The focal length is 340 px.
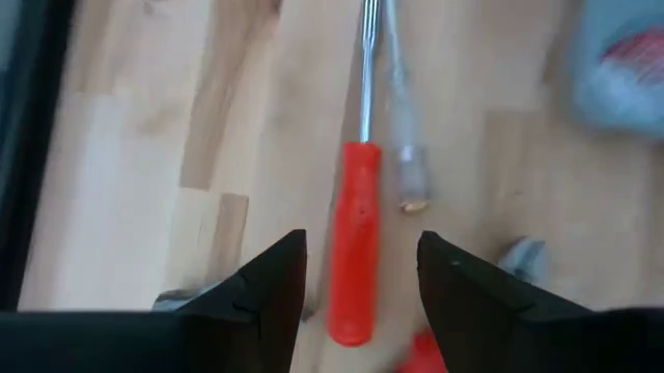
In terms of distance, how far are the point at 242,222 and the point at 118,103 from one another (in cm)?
11.2

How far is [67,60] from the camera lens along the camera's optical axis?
8.44 inches

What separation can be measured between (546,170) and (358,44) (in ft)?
0.355

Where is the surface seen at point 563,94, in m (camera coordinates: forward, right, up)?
(0.149, 0.103, 0.043)

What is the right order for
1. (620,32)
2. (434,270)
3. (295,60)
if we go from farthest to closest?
1. (295,60)
2. (620,32)
3. (434,270)

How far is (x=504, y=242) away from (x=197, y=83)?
0.594 ft

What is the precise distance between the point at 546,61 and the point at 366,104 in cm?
8.4

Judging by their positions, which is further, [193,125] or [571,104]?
[193,125]

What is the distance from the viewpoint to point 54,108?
0.211 metres

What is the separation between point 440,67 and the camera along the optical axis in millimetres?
162

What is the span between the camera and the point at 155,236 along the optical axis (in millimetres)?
188

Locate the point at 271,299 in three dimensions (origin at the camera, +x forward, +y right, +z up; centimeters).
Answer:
(6.2, -1.2, -2.0)

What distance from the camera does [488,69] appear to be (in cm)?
15.7

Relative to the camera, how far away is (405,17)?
0.169 metres

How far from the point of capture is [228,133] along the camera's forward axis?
0.604 ft

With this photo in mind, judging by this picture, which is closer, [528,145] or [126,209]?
[528,145]

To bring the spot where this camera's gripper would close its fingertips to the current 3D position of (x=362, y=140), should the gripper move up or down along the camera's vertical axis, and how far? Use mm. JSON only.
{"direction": "up", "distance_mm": 43}

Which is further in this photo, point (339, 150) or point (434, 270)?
point (339, 150)

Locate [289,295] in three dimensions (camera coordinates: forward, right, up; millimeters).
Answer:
(76, -10, -24)

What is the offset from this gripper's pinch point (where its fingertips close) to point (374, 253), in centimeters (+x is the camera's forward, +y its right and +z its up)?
(3.8, 0.7, -0.9)

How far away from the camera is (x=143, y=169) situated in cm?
19.4

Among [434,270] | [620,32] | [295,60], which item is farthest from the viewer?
[295,60]

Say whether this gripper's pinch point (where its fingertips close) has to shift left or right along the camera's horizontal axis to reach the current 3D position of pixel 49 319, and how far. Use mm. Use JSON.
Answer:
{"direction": "left", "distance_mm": 39}

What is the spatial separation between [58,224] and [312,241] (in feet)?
0.534

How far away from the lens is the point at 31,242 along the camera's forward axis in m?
0.206

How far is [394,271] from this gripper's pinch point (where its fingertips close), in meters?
0.055

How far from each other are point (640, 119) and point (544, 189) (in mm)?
41
